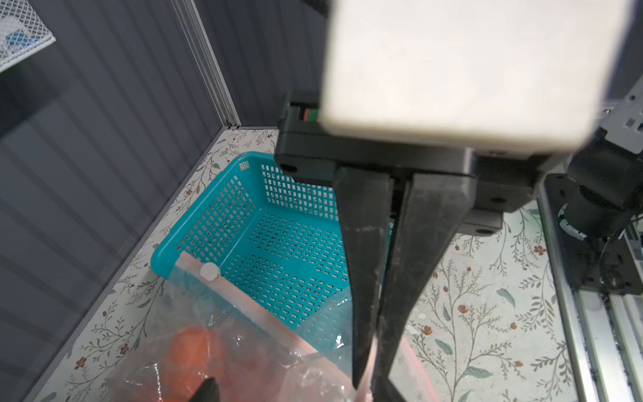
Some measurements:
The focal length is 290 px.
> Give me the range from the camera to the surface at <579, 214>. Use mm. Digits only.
440
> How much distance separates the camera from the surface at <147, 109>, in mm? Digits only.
625
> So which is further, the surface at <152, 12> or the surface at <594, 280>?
surface at <152, 12>
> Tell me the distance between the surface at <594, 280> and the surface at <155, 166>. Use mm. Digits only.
785
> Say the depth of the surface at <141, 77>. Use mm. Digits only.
607
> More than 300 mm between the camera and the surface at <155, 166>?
yes
